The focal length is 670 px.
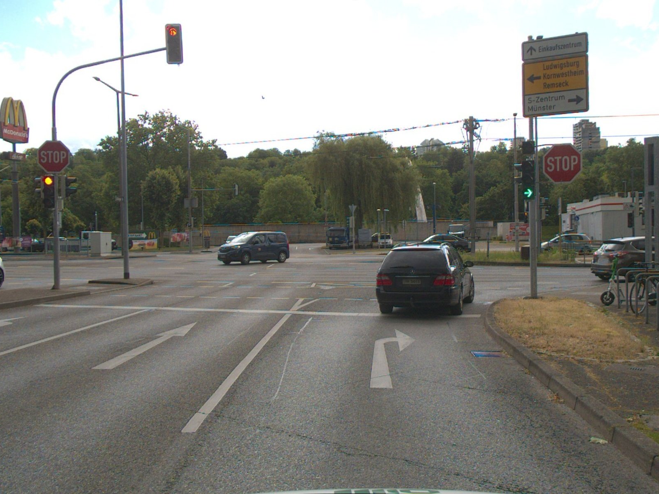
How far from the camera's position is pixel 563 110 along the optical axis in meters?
15.3

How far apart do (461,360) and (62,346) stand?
18.8ft

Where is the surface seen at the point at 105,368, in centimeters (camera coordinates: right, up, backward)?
(-270, -139, -813)

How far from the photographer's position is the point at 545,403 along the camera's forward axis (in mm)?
6514

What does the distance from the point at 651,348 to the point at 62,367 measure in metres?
8.29

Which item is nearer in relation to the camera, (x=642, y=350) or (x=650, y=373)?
(x=650, y=373)

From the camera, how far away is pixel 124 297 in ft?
62.2

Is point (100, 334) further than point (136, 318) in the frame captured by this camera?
No

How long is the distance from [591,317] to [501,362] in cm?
463

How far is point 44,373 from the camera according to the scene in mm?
7816

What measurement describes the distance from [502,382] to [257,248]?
30.8m

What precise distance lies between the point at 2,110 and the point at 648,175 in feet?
220

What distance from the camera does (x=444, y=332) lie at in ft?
38.4

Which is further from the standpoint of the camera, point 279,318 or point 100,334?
point 279,318

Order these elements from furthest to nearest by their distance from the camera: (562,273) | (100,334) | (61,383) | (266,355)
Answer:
(562,273) → (100,334) → (266,355) → (61,383)

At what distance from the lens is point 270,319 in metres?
13.5

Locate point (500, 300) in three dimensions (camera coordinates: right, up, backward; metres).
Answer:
(4.09, -1.22, -15.82)

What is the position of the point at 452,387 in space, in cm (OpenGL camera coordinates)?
(135, -148, -728)

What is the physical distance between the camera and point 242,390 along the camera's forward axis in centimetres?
701

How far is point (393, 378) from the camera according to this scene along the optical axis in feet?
25.3

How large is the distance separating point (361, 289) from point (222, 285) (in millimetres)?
6120

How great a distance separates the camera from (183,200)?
7866cm

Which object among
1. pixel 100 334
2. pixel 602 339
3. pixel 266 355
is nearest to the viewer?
pixel 266 355
